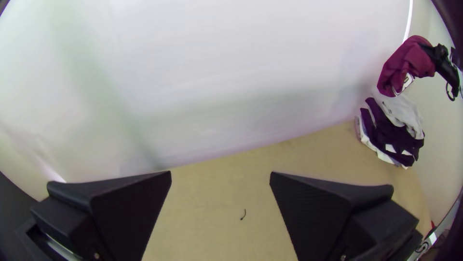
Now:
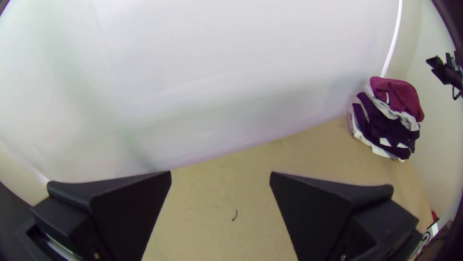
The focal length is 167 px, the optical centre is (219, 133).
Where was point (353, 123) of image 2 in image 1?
[361, 128]
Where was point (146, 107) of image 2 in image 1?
[155, 101]
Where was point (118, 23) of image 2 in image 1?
[132, 13]
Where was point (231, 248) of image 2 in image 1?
[237, 248]
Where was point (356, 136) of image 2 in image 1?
[362, 140]
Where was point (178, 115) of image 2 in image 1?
[187, 111]
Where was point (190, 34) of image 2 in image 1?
[206, 29]
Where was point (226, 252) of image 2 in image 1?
[231, 251]
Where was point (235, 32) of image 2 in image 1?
[250, 30]
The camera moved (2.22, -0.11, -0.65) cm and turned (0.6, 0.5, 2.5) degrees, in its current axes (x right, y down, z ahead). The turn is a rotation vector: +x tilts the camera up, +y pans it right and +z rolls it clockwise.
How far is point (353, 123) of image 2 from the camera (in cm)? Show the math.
In image 1: (361, 128)
Lens distortion: too large to triangulate
Depth ≈ 49.7 cm
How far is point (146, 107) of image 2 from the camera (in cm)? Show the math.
In image 1: (155, 101)
Lens distortion: too large to triangulate
Depth ≈ 42.1 cm
